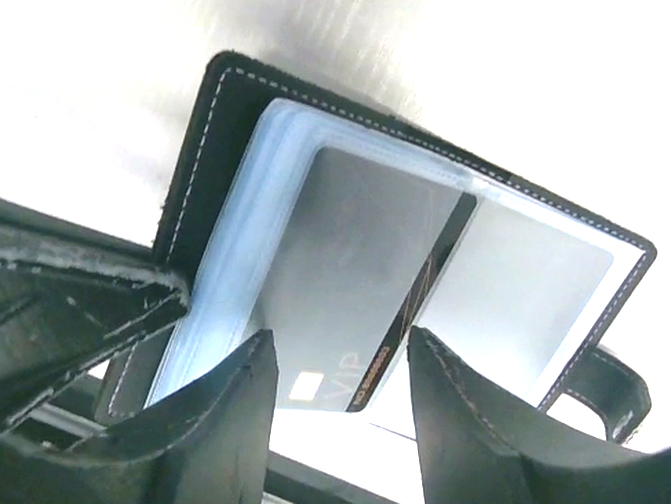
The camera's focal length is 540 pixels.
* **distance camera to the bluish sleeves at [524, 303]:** 0.185 m.
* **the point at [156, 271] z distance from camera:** 0.121 m.
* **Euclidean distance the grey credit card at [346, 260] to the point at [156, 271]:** 0.055 m.
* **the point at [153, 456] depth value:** 0.063 m.
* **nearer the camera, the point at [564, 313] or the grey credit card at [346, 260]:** The grey credit card at [346, 260].
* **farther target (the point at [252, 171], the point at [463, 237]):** The point at [463, 237].
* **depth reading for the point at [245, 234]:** 0.132 m.
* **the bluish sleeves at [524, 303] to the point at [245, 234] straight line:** 0.105 m.
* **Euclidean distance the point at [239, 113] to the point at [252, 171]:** 0.013 m.
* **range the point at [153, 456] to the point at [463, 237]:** 0.129 m.
